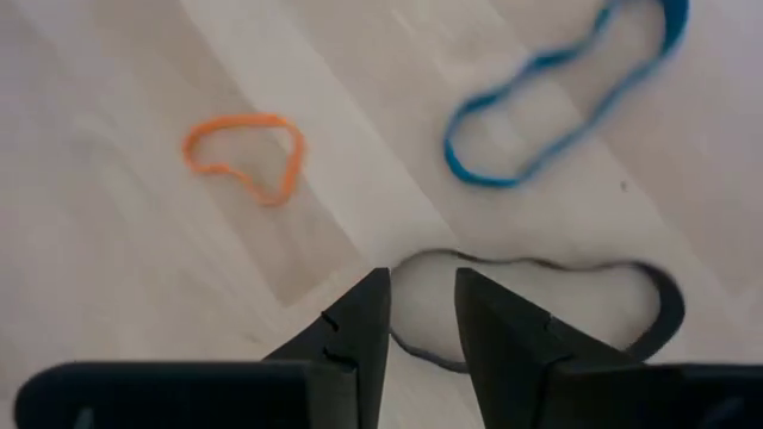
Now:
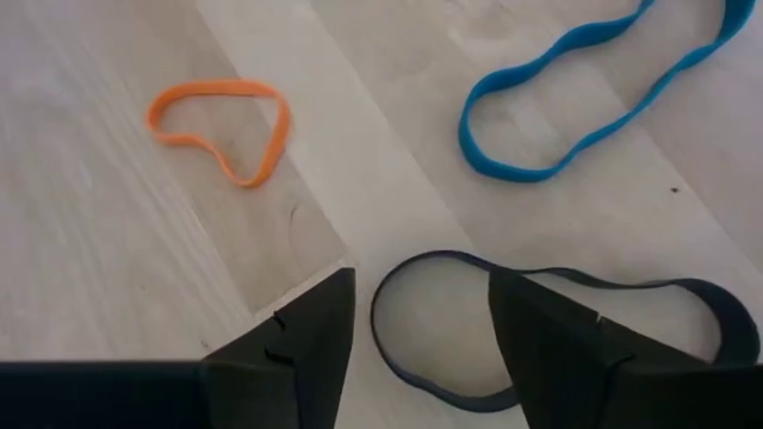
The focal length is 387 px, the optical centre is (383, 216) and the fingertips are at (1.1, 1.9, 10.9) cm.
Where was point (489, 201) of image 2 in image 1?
[472, 204]
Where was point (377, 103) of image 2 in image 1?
[374, 127]
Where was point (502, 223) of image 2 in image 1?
[484, 222]
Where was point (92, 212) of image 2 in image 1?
[140, 233]
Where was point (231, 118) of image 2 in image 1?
[254, 147]
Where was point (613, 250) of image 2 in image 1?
[574, 240]
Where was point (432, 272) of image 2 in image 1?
[427, 266]
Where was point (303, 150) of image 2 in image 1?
[316, 172]
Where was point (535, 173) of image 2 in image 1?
[509, 180]
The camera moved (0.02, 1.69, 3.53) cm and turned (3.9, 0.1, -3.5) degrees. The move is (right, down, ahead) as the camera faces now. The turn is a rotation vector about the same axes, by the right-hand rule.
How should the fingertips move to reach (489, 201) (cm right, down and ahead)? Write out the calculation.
In image 1: (472, 204)
Lens distortion: small
With the camera's turn undone = (472, 204) rotated by (-3.9, -0.1, 3.5) degrees = (471, 236)
Shift in y = 236 - 201 = 35 px
Pixels from centre = 236 - 216 = 20 px
Depth = (focal length · move down - pixels from centre · move ahead) / shift = (387 · 1.69 - 20 · 3.53) / 35 = (654.03 - 70.6) / 35 = 583.43 / 35 = 16.7 cm
Right of the camera = (x - centre x) · depth / focal length = (489 - 383) · 16.7 / 387 = 4.6 cm
Down from the camera = (y - centre y) · depth / focal length = (201 - 216) · 16.7 / 387 = -0.6 cm
From the fingertips = (right, down, depth) - fingertips = (4.6, -0.6, 16.7) - (1.1, 1.9, 10.9) = (3.5, -2.5, 5.8) cm
If I closed now, would that point be between the fingertips? no
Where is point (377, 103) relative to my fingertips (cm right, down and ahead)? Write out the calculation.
In image 1: (374, 127)
Lens distortion: small
With the camera's turn undone = (374, 127) rotated by (-3.9, -0.1, 3.5) degrees = (378, 154)
Shift in y = 154 - 103 = 51 px
Pixels from centre = 154 - 216 = -62 px
Depth = (focal length · move down - pixels from centre · move ahead) / shift = (387 · 1.69 - (-62) · 3.53) / 51 = (654.03 - (-218.86)) / 51 = 872.89 / 51 = 17.1 cm
Right of the camera = (x - centre x) · depth / focal length = (377 - 383) · 17.1 / 387 = -0.3 cm
Down from the camera = (y - centre y) · depth / focal length = (103 - 216) · 17.1 / 387 = -5.0 cm
From the fingertips = (right, down, depth) - fingertips = (-0.3, -5.0, 17.1) - (1.1, 1.9, 10.9) = (-1.4, -6.9, 6.2) cm
If I closed now, would that point be between the fingertips? no
